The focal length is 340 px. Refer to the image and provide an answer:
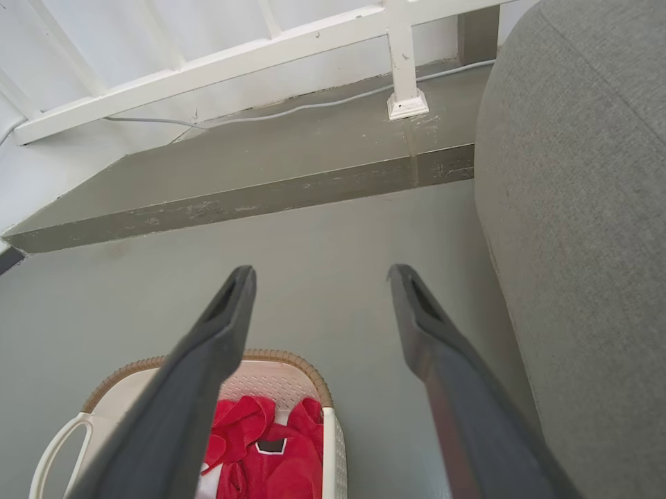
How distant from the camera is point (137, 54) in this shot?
0.784 meters

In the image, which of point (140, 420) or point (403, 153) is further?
point (403, 153)

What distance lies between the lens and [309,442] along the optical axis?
358mm

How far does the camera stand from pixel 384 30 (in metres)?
0.541

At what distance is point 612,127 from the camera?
0.600 ft

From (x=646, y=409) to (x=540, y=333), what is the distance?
10.6 cm

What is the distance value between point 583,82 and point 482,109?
0.159 meters

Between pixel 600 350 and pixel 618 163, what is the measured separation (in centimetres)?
9.4

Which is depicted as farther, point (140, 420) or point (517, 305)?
point (517, 305)

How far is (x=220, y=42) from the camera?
77.5 centimetres

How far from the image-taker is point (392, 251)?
53.8cm

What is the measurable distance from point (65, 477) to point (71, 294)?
38.7 centimetres

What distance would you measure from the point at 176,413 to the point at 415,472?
1.212ft

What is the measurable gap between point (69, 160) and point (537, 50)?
975 mm

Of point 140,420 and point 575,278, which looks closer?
point 140,420

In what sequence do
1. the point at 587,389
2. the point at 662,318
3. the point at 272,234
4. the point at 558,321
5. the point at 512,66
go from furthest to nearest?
the point at 272,234, the point at 512,66, the point at 558,321, the point at 587,389, the point at 662,318

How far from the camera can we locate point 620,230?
6.58 inches

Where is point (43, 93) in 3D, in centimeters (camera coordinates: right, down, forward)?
(-63.7, -34.6, 68.5)

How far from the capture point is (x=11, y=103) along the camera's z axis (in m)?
0.662

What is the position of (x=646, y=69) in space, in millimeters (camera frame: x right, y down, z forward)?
(164, -94, 179)

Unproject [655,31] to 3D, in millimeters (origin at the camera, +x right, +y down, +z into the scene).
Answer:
(178, -120, 187)

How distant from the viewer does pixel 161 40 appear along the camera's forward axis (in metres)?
0.558

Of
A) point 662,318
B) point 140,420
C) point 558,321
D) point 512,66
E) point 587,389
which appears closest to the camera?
point 140,420
